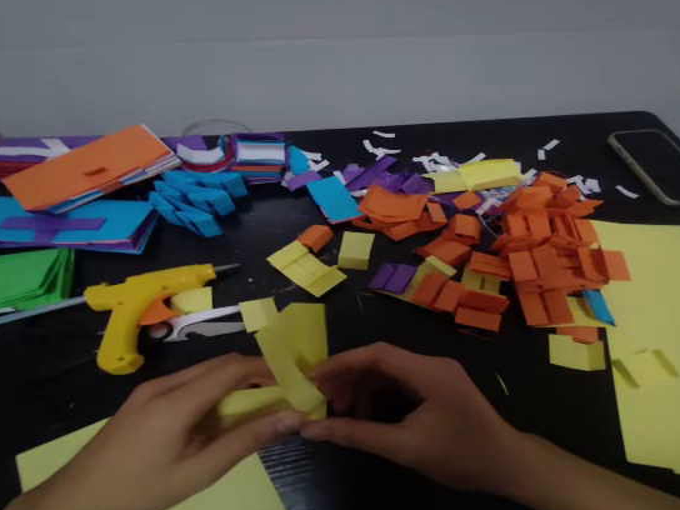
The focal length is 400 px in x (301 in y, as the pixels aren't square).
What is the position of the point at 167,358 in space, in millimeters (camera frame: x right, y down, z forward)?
(-142, 113, 336)

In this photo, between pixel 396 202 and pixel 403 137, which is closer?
pixel 396 202

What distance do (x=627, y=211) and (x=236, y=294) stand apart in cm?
43.8

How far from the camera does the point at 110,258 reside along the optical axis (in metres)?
0.409

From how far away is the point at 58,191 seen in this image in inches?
15.19

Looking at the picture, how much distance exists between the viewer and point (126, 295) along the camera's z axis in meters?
0.334

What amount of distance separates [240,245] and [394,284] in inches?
6.66

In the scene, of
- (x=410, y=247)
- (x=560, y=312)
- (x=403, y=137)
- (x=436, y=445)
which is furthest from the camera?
(x=403, y=137)

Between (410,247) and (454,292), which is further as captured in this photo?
(410,247)

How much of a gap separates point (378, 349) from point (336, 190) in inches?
10.19

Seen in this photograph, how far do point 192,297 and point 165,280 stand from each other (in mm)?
32

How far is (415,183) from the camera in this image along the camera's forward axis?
0.435 metres

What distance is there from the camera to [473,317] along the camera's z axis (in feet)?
1.108

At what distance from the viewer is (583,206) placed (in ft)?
1.285

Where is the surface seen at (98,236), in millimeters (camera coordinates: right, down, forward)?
(-223, -23, 378)

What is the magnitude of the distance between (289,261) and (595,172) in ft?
1.280

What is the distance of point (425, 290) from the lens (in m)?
0.356

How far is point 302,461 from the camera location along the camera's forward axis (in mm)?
478

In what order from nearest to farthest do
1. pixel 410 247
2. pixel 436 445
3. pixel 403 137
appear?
pixel 436 445 → pixel 410 247 → pixel 403 137

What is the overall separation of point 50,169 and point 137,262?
146 mm

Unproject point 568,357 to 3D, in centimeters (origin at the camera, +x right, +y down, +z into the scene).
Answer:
(19.4, 11.5, 33.0)

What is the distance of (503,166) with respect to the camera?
0.428 metres
